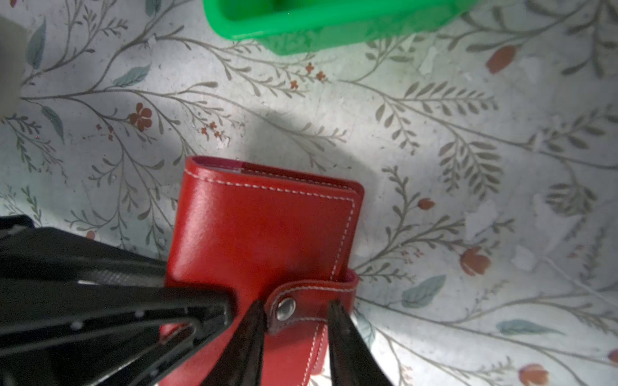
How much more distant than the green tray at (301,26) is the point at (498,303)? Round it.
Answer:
0.03 m behind.
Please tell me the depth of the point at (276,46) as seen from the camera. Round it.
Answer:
0.09 m or so.
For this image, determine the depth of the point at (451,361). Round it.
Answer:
Roughly 0.11 m.
